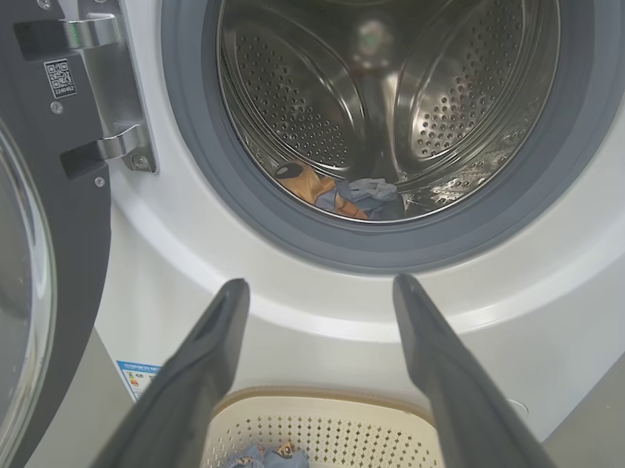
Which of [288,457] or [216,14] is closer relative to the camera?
[216,14]

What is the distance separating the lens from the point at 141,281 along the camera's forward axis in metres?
0.38

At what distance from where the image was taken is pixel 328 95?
2.082ft

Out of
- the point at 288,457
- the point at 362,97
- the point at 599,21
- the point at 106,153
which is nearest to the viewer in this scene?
the point at 599,21

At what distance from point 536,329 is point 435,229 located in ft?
0.46

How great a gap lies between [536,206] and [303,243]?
0.711 ft

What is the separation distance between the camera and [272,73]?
63.2 centimetres

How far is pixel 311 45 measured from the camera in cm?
58.5

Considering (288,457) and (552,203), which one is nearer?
(552,203)

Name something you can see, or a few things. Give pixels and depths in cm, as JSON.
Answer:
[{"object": "steel drum", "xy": [391, 90], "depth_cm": 60.5}]

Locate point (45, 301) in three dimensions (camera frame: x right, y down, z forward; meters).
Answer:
(-0.181, 0.046, 0.250)

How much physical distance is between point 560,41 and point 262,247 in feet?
1.04

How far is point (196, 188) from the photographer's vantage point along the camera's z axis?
33.7 cm

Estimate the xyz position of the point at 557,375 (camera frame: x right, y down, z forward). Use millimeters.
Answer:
(266, 155, 382)

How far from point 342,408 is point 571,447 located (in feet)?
1.24

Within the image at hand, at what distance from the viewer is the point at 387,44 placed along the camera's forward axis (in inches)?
22.18

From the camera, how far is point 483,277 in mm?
346

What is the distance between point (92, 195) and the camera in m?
0.27
